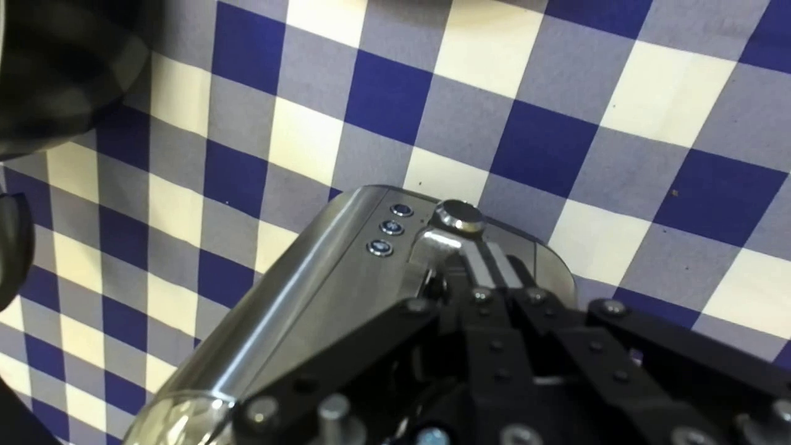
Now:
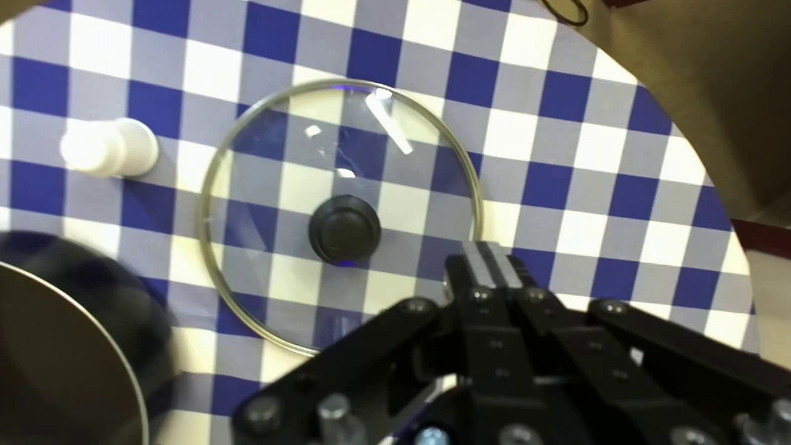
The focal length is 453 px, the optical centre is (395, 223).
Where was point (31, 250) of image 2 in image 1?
out of view
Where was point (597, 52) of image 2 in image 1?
out of view
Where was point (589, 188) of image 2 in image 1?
out of view
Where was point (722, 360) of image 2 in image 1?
on the gripper
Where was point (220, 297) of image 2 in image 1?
out of view
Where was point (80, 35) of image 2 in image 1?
out of view
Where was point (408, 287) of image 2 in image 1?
out of view
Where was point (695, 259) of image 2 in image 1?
out of view
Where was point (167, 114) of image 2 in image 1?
out of view
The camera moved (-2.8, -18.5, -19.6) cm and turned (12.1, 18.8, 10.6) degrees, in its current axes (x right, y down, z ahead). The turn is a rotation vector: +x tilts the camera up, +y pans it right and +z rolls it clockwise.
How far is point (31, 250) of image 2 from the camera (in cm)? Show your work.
Same point in image 1: out of view, so can't triangulate
Depth ≈ 33.0 cm
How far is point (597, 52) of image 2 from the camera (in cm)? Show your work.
Same point in image 1: out of view, so can't triangulate
Depth ≈ 40.2 cm
